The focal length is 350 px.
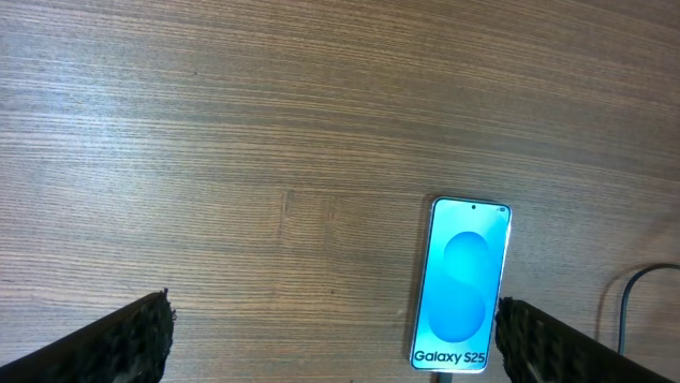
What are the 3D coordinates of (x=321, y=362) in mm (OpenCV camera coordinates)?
(-15, 139, 282)

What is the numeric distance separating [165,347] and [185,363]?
0.673 ft

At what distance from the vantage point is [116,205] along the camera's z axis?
0.247m

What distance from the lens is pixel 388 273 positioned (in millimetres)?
285

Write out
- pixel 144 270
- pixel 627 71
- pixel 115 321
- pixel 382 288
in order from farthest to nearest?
pixel 627 71 > pixel 382 288 > pixel 144 270 > pixel 115 321

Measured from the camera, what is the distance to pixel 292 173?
0.266 metres

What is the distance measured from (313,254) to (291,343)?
2.92 inches

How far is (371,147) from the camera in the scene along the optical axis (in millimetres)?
275

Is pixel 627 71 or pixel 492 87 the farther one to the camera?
pixel 627 71

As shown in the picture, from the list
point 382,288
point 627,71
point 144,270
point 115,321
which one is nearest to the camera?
point 115,321

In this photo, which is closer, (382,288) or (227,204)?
(227,204)

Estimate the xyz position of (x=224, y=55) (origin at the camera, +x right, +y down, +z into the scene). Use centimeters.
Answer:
(-8.4, -9.9, 25.2)

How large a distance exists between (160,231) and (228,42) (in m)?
0.146

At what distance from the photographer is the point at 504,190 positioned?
29.7 centimetres

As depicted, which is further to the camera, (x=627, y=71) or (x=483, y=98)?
(x=627, y=71)

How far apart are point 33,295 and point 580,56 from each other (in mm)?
470

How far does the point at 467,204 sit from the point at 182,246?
223 millimetres

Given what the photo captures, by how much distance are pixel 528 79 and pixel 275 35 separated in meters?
0.212

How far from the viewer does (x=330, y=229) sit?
0.901ft

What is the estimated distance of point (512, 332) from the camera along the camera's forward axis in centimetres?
9.2

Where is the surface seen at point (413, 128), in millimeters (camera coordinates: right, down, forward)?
(59, -51, 279)

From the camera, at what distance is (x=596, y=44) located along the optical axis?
301 millimetres

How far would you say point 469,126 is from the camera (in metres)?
0.287
